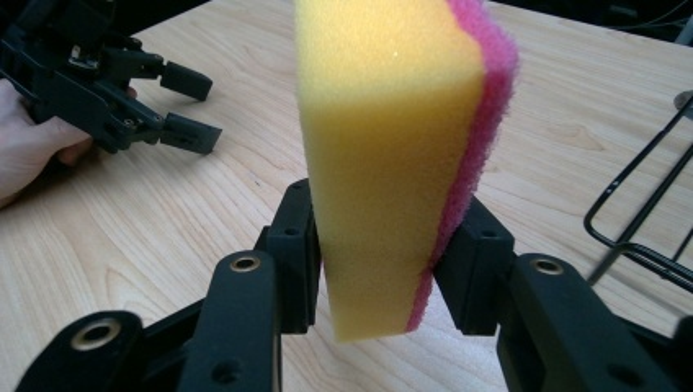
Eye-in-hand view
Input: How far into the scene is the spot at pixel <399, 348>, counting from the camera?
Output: Roughly 17.4 centimeters.
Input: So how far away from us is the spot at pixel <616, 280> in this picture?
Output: Close to 18.4 centimeters.
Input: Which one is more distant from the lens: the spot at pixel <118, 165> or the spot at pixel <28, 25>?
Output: Looks like the spot at pixel <118, 165>.
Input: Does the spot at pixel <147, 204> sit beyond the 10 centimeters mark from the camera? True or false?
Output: True
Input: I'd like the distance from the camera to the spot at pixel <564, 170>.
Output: About 23.6 centimeters.
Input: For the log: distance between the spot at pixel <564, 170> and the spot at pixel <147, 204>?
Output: About 29.0 centimeters apart.
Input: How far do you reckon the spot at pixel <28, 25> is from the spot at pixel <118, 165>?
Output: Approximately 10.9 centimeters.
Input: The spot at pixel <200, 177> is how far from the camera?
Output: 26.8 centimeters from the camera.
